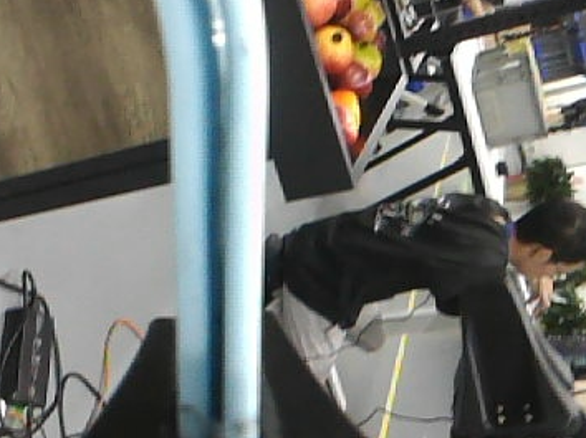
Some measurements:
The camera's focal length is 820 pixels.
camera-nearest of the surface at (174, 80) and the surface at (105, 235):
the surface at (174, 80)
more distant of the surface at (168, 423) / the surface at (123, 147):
the surface at (123, 147)
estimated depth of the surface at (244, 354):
9.3 cm
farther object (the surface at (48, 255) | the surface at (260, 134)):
the surface at (48, 255)
